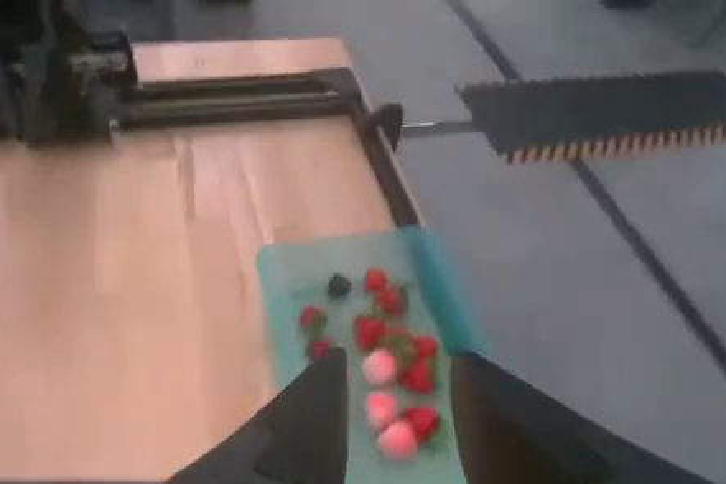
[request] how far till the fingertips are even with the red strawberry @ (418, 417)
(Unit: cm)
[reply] 31.2 centimetres
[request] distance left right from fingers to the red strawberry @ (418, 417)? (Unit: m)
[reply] 0.058 metres to the right
